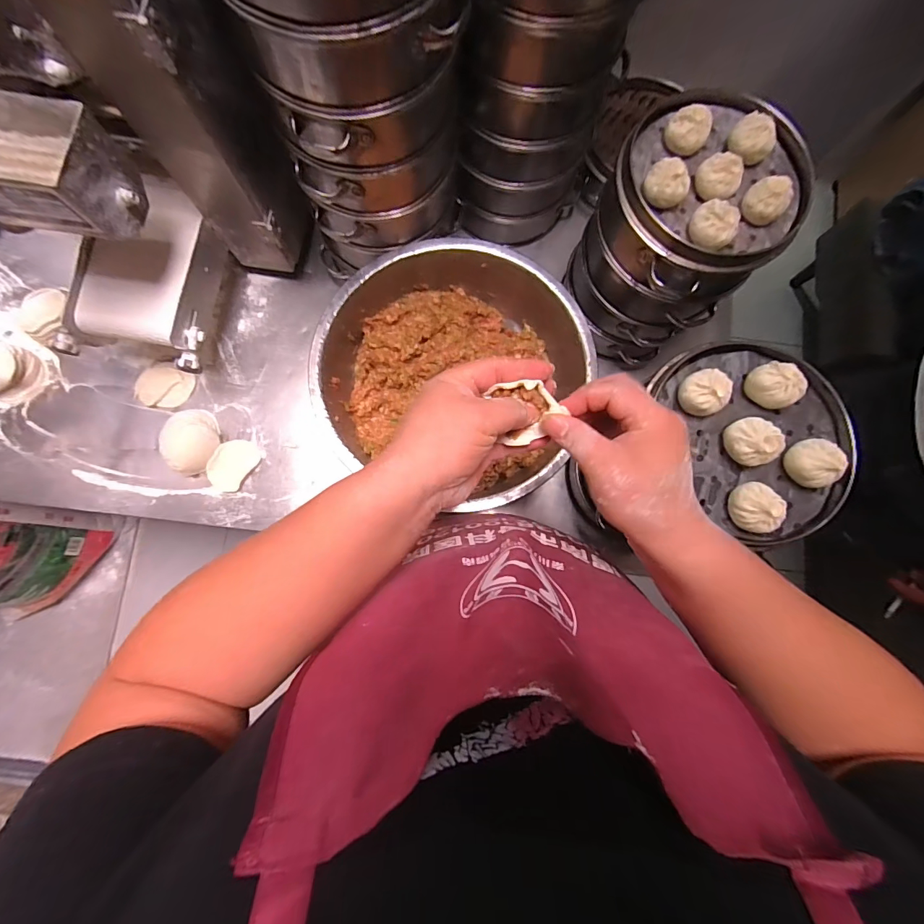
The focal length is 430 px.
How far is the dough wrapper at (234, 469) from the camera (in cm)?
61.2
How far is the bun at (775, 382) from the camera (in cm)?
38.6
